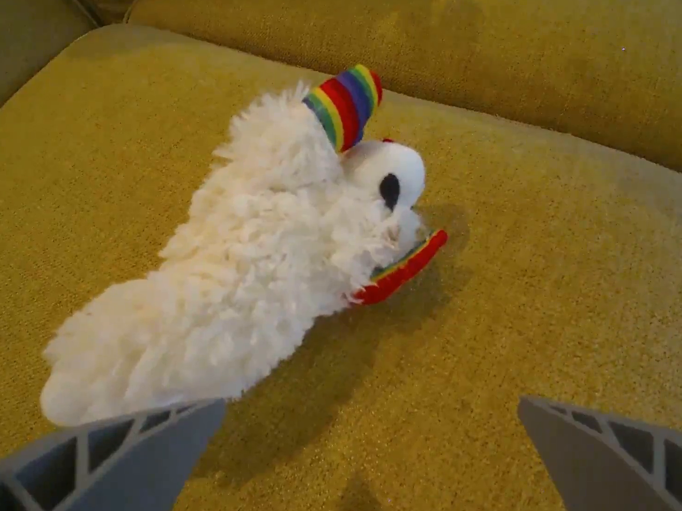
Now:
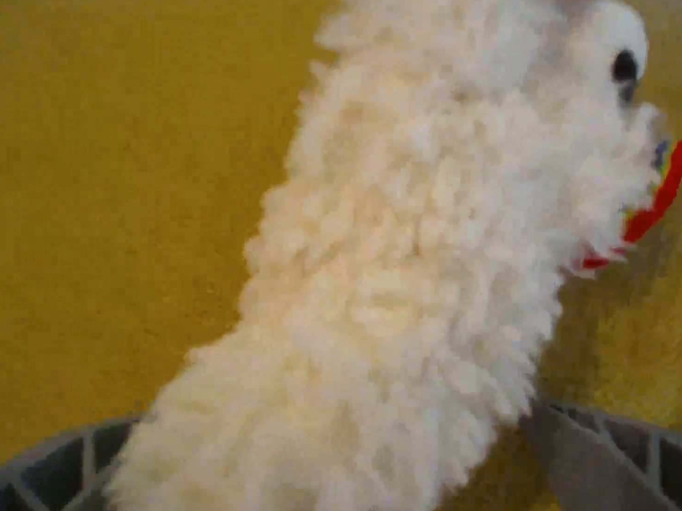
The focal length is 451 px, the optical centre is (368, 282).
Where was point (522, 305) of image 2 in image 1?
[275, 292]
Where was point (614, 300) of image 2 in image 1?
[395, 329]
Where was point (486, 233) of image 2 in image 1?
[263, 255]
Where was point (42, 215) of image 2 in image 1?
[62, 223]
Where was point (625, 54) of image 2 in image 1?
[389, 178]
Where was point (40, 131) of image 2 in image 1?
[75, 167]
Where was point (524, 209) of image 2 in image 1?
[289, 247]
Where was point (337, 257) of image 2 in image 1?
[191, 254]
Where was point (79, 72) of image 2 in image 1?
[112, 132]
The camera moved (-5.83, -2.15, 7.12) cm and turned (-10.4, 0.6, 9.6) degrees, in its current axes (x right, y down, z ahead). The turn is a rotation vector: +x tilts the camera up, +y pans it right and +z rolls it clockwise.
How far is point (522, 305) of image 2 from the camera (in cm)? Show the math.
Match in image 1: (275, 292)
Lens distortion: small
Corrected for the turn = (275, 292) rotated by (10.4, -0.6, -9.6) degrees = (265, 226)
Parallax in x = 265 − 522 = -257 px
Pixels from centre = 265 − 368 = -103 px
Depth = (focal length × move right − pixels from centre × move ahead) / parallax = (451 × (-5.83) − (-103) × 7.12) / (-257) = (-2629.33 − (-733.36)) / (-257) = -1895.97 / (-257) = 7.4 cm
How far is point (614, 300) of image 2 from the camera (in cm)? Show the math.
Match in image 1: (395, 329)
Lens distortion: too large to triangulate
Depth ≈ 12.1 cm
